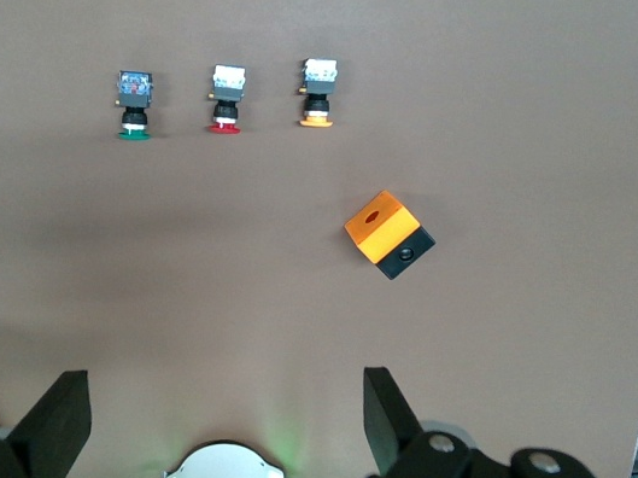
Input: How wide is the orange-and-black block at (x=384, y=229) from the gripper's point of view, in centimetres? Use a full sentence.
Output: The width across the orange-and-black block at (x=384, y=229) works out to 9.0 cm.
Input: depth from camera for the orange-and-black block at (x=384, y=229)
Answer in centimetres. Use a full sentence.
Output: The orange-and-black block at (x=384, y=229) is at a depth of 54.5 cm.
